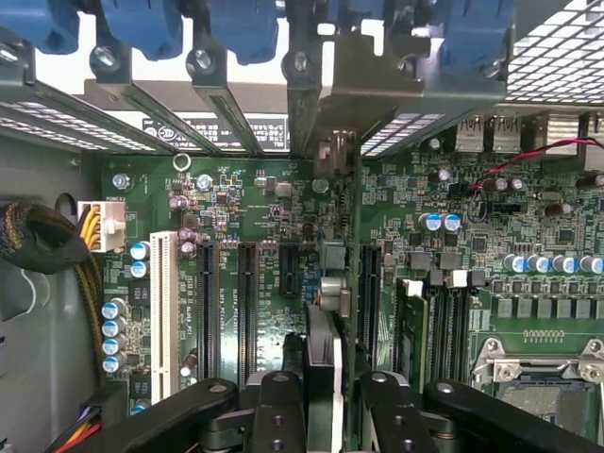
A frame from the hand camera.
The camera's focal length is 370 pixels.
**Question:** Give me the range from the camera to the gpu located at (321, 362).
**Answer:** Its depth is about 12 centimeters.

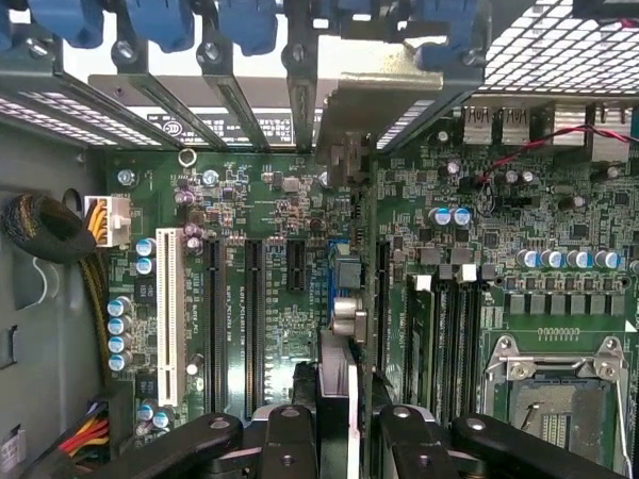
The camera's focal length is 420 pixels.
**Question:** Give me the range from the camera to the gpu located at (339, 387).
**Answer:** Its depth is about 12 centimeters.

